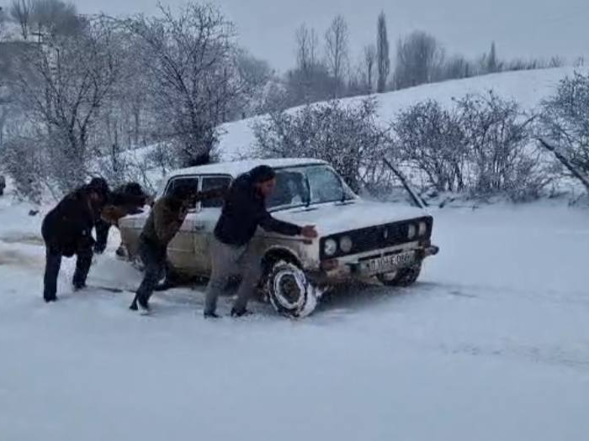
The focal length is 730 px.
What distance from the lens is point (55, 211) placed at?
854cm

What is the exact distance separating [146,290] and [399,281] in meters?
2.73

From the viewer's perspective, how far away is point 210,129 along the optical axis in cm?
1752

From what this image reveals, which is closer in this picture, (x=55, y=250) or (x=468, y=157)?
(x=55, y=250)

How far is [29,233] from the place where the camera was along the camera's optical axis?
1651 centimetres

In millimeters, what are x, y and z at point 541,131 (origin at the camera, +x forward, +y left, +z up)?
(12417, -4313, 1561)

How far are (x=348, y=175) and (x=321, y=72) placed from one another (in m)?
44.0

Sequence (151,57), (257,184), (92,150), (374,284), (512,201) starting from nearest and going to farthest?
(257,184), (374,284), (512,201), (151,57), (92,150)

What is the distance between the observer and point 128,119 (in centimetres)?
2355

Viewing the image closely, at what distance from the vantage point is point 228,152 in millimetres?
19842

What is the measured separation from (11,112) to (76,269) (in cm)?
4342

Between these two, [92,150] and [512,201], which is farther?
[92,150]

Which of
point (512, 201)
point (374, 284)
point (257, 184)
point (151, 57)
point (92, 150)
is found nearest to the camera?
point (257, 184)

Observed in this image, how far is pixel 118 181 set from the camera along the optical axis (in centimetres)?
1850

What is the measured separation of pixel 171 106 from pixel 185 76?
779mm

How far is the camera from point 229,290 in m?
8.55

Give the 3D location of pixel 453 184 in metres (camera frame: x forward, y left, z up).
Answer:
(14.07, -3.13, 0.71)

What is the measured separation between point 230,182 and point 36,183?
603 inches

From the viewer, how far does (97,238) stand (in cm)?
1041

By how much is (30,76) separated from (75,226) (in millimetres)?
15940

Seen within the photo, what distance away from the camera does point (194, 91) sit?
1744cm

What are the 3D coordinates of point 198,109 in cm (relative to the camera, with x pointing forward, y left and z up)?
(1736, 224, 262)

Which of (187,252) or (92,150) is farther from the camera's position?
(92,150)
